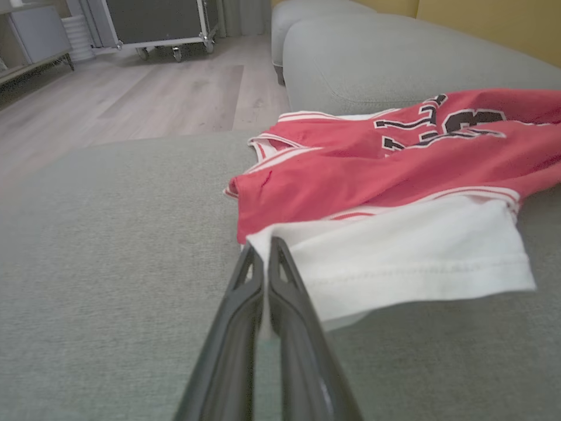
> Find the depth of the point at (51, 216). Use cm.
23.7
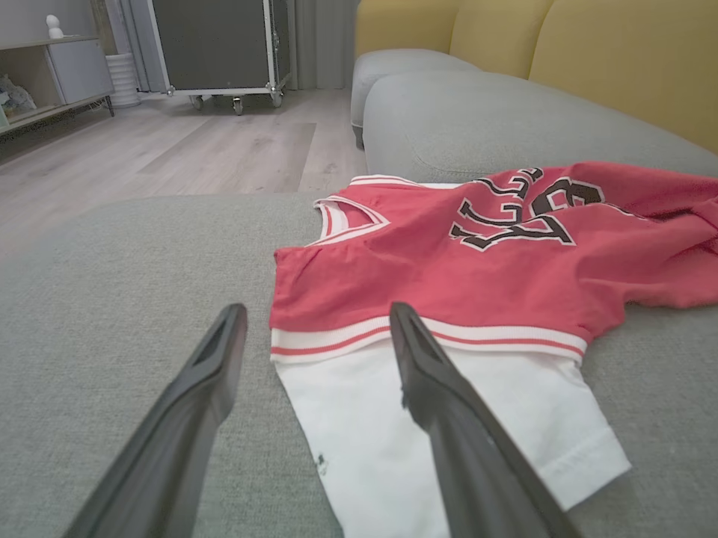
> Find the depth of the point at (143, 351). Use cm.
19.0
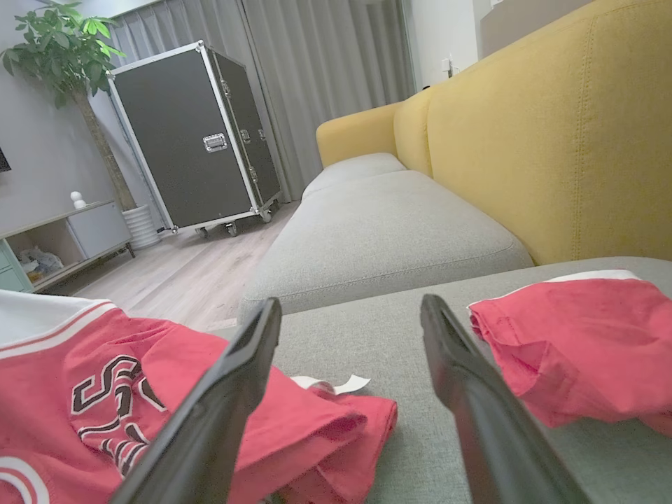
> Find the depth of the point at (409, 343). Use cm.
31.6
